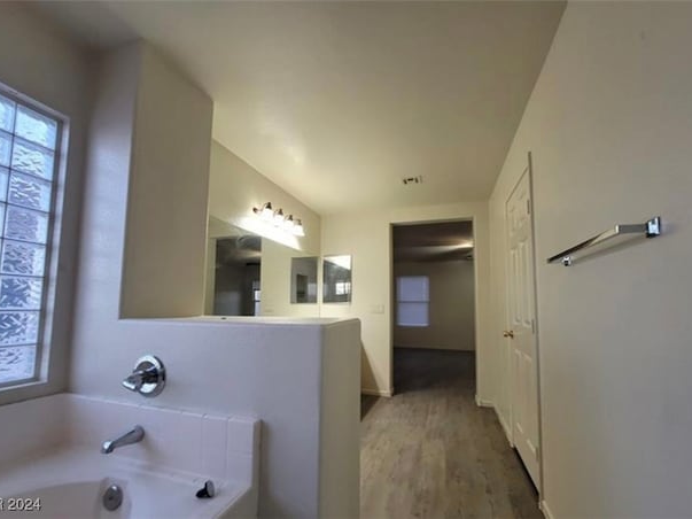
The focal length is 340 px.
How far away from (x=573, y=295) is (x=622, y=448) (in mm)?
589

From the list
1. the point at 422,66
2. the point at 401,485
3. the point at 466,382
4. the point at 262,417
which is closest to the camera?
the point at 262,417

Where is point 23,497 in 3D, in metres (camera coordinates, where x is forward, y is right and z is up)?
(1.06, -1.04, -0.77)

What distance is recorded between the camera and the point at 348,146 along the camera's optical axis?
2609mm

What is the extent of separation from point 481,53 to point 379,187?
193cm

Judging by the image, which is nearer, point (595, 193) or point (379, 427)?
point (595, 193)

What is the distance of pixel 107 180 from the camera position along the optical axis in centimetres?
152

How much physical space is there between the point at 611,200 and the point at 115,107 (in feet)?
6.79

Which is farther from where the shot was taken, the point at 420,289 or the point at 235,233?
the point at 420,289

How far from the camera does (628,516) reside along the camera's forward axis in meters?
1.05

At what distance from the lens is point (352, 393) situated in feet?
4.92

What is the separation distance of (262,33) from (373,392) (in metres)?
3.91

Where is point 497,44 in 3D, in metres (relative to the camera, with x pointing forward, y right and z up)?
(1.60, 0.71, 1.01)

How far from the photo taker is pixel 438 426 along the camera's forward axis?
10.4 feet

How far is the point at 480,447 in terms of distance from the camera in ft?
9.00

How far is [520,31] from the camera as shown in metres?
1.53

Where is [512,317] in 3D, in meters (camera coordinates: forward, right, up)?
(2.79, 1.36, -0.48)

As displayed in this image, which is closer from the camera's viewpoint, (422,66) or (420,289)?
(422,66)

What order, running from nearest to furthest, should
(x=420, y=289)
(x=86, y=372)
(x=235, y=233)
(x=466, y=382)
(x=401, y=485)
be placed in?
1. (x=86, y=372)
2. (x=401, y=485)
3. (x=235, y=233)
4. (x=466, y=382)
5. (x=420, y=289)

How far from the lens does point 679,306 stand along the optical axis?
2.64 ft

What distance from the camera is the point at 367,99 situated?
6.60 ft

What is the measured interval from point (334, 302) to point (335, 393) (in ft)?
10.3

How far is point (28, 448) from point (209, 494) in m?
0.85
